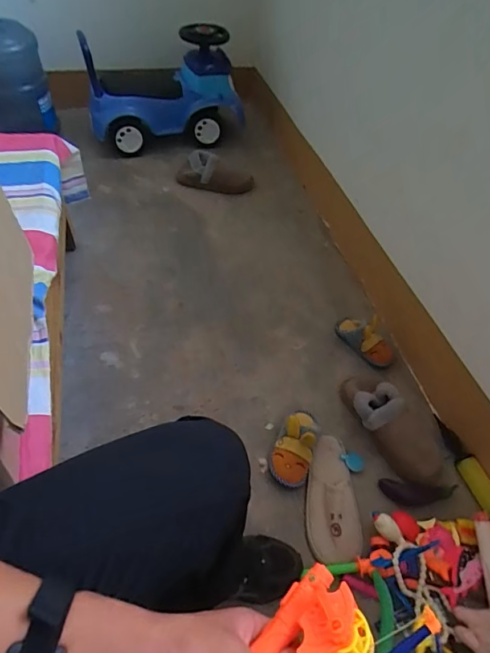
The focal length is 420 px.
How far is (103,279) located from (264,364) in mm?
519

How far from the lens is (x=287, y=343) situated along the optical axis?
3.676 ft

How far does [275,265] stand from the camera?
4.272 feet

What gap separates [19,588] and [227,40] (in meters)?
1.623

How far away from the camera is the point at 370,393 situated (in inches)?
37.02

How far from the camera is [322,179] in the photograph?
59.91 inches

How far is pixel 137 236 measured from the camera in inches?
51.94

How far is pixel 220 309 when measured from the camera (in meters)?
1.191

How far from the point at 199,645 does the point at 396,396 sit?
0.734m

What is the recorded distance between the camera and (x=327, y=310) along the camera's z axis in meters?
1.182

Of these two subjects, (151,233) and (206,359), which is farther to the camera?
(151,233)

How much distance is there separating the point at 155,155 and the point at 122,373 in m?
0.950

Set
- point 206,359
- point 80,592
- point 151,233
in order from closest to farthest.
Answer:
1. point 80,592
2. point 206,359
3. point 151,233

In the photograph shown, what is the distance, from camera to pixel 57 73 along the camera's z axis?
153.8cm

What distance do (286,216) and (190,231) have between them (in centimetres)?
37.0

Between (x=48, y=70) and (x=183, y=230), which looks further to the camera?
(x=48, y=70)

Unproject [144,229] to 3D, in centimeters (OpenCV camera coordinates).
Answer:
(-31.4, -30.1, 132.5)

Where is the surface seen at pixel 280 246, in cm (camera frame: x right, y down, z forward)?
(11.4, -25.6, 136.1)

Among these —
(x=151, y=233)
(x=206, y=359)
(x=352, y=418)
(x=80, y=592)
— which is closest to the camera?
(x=80, y=592)

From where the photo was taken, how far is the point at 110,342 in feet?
3.546

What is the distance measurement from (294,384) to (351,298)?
13.05 inches

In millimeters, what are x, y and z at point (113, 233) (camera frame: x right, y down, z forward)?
(-406, -288, 1315)

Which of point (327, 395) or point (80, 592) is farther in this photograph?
point (327, 395)
